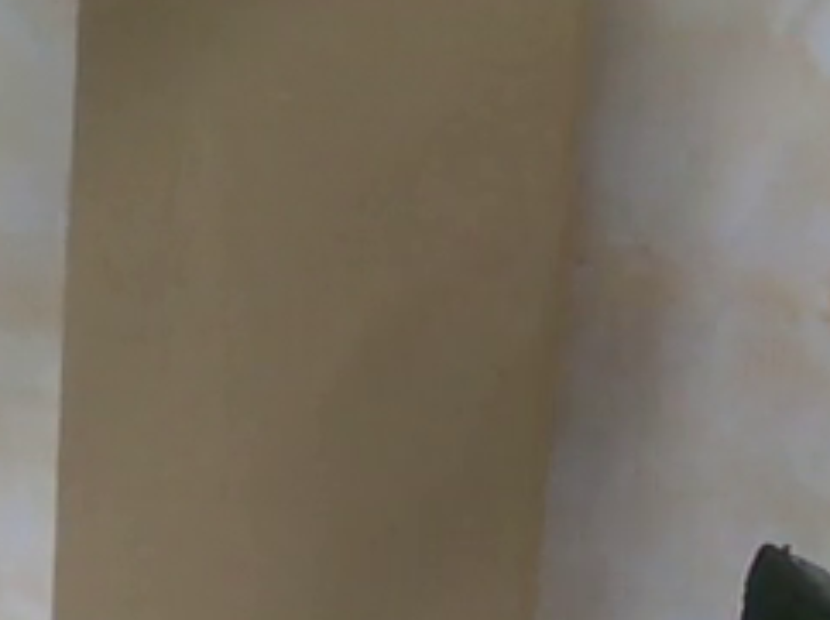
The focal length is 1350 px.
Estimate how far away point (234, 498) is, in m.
0.248
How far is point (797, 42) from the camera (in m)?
0.283
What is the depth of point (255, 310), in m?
0.246
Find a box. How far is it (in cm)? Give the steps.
Location: (330, 80)
Opposite edges: (66, 363), (552, 386)
Apparent size = √((552 − 66)² + (386 − 363)²) = 487 px
Real size ≈ 9.0 cm
Distance = focal length × real size / apparent size = 1350 × 9.0 / 487 = 24.9 cm
